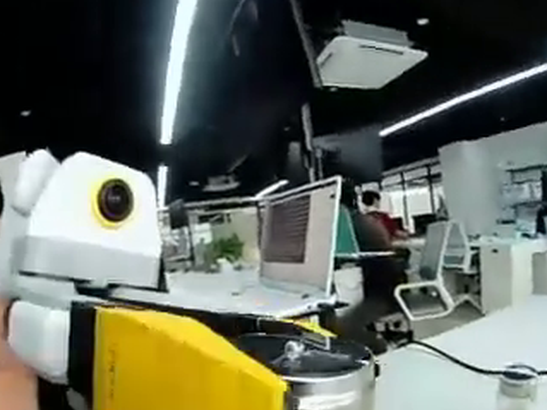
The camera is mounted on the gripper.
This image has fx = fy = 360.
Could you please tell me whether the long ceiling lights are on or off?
They are on.
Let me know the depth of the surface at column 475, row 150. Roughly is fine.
554 cm
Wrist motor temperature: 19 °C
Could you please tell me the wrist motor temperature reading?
The wrist motor temperature is 19 °C.
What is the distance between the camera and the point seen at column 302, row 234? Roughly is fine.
82 cm
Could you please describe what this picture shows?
It shows an office with desks, chairs, a screen and a seated person, seen past white and yellow robot parts and a round metal object in the foreground.
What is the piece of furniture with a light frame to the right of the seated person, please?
An office chair.
